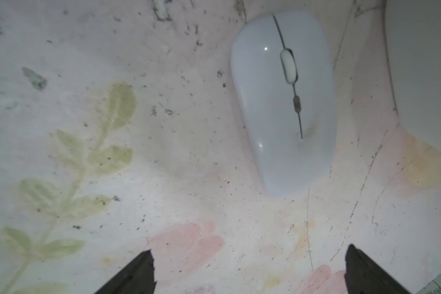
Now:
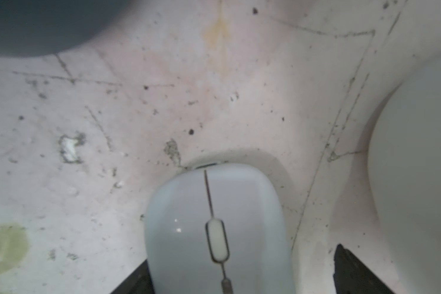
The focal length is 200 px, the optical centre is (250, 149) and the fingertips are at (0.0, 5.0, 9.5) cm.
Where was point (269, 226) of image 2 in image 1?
[322, 58]
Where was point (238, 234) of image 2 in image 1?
[302, 62]
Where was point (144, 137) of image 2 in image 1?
out of view
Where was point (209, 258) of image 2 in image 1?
[284, 80]
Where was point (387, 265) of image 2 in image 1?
[390, 112]
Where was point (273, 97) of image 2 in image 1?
out of view
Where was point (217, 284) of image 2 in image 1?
[290, 101]
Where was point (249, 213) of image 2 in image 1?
[309, 46]
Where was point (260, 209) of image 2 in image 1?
[317, 43]
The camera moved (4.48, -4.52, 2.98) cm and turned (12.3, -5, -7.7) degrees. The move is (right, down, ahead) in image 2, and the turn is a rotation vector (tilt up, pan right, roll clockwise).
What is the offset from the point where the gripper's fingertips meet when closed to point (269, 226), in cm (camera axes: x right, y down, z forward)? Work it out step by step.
Same point in image 1: (322, 58)
Lens distortion: small, but non-square pixels can throw off triangulation
Depth ~ 8.0 cm
Right of the camera ~ 0.7 cm
Down from the camera ~ 2.9 cm
From the fingertips = (right, down, depth) - fingertips = (0.7, 2.9, 8.0) - (0.0, 5.0, 9.5) = (0.7, -2.1, -1.5) cm
If I closed now, would that point be between the fingertips? no
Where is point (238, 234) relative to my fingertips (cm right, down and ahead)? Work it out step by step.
Same point in image 1: (302, 62)
Lens distortion: small, but non-square pixels can throw off triangulation
Depth ~ 7.6 cm
Right of the camera ~ -0.5 cm
Down from the camera ~ 3.0 cm
From the fingertips = (right, down, depth) - fingertips = (-0.5, 3.0, 7.6) - (0.0, 5.0, 9.5) = (-0.5, -2.0, -1.9) cm
If I closed now, would that point be between the fingertips? no
